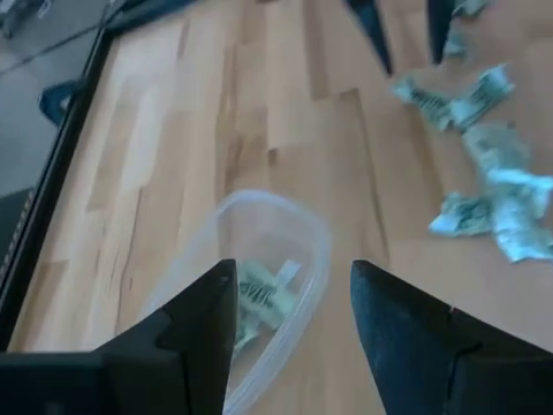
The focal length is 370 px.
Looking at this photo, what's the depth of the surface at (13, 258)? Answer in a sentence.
The distance between the lens and the surface at (13, 258) is 37.8cm.

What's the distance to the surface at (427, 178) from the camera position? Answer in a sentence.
The surface at (427, 178) is at a depth of 26.9cm.

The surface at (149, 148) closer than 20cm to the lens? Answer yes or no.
No

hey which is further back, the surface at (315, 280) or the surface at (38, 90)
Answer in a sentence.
Of the two, the surface at (315, 280) and the surface at (38, 90), the farther is the surface at (38, 90).

